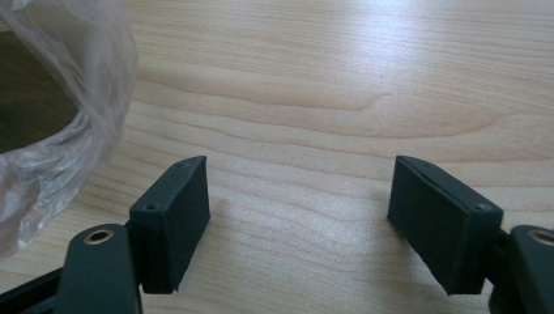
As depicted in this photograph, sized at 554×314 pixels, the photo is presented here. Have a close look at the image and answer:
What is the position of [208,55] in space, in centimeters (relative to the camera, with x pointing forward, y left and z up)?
(15.7, 3.7, 5.7)

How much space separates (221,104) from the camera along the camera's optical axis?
0.452 ft

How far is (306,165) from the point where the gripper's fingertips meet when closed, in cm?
0.9

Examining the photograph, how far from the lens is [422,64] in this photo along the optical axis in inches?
5.68

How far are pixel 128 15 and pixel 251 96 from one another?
112 millimetres

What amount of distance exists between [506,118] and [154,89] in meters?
0.167

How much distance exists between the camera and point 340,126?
0.418ft

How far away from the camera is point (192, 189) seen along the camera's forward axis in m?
0.079

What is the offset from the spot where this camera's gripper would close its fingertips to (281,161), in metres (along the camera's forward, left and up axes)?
(0.007, 0.007, 0.007)

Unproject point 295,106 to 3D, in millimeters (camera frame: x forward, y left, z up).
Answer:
(135, -10, 24)

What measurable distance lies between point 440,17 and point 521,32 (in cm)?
4.1

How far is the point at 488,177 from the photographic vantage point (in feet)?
0.364

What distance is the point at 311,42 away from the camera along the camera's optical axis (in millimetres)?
158

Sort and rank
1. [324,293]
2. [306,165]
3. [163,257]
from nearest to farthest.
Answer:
1. [163,257]
2. [324,293]
3. [306,165]

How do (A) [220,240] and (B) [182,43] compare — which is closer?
(A) [220,240]

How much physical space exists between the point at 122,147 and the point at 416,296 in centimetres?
13.1

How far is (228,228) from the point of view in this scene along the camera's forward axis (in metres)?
0.106

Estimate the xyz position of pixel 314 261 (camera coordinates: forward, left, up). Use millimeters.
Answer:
(98, -13, -36)

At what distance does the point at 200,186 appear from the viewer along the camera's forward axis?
86 millimetres

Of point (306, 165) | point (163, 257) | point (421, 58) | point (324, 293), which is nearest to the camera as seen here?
point (163, 257)

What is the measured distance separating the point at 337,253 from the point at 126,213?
8.2 centimetres

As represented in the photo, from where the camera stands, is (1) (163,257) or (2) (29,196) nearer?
(1) (163,257)

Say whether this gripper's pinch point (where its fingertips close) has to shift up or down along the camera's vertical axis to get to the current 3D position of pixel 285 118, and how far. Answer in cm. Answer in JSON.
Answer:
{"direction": "up", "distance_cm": 2.6}

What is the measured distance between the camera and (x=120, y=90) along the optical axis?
0.411 feet

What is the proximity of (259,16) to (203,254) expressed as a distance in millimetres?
142

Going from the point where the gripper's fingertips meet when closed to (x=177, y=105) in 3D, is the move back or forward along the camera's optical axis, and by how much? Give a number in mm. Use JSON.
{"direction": "forward", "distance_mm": 27}

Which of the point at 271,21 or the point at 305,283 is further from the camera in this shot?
the point at 271,21
